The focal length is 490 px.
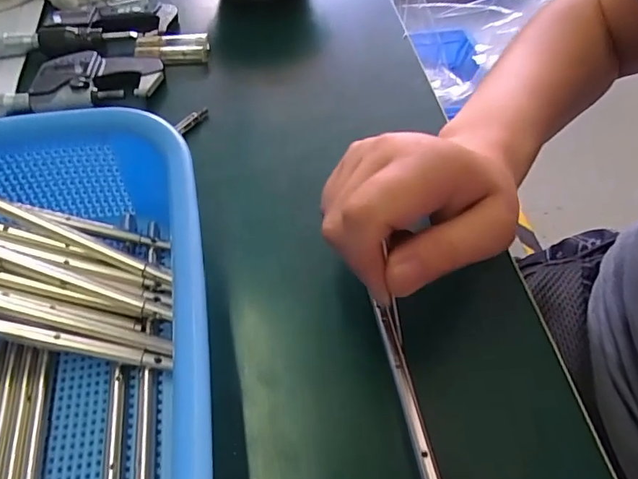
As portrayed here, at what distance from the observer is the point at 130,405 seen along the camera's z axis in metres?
0.231

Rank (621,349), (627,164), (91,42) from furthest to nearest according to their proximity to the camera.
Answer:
1. (627,164)
2. (91,42)
3. (621,349)

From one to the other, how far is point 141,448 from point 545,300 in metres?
0.287

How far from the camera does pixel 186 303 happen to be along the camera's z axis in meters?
0.199

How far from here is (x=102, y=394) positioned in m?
0.233

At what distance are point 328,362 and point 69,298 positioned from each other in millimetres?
129

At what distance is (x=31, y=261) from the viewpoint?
0.224 metres

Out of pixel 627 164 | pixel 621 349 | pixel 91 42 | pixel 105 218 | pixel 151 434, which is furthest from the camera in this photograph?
pixel 627 164

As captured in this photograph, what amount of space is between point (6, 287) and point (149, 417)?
0.294ft

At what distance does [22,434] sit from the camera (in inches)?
8.56

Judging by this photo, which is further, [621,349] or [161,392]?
[621,349]

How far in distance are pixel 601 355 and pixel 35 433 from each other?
12.79 inches

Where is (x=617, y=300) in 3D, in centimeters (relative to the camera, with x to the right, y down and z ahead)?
(19.0, 3.6, 34.3)

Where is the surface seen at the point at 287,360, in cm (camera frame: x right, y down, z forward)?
(-1.7, 5.8, 24.8)

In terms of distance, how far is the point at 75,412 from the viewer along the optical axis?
0.754 ft

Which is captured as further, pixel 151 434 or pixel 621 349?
pixel 621 349

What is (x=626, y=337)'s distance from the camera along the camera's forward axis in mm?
326

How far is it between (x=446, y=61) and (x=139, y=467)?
3.487ft

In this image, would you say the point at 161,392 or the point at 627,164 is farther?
the point at 627,164

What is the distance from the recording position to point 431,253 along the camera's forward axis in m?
0.199

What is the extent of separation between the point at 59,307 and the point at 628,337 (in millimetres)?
325

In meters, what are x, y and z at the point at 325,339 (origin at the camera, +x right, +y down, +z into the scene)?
(0.002, 0.048, 0.255)

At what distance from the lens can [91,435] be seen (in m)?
0.225
